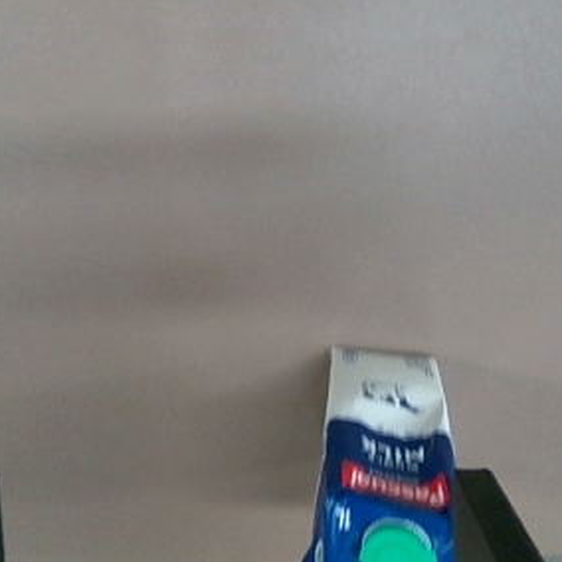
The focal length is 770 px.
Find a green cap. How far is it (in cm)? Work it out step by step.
Pixel: (398, 557)
Edge pixels: (361, 559), (436, 559)
Size in pixels = 436 - 361 = 75 px
Physical size ≈ 3.6 cm
Distance from the camera = focal length · physical size / size in pixels = 770 · 3.6 / 75 = 37.0 cm
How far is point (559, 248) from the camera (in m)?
0.526
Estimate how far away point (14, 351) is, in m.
0.569
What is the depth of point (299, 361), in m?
0.553
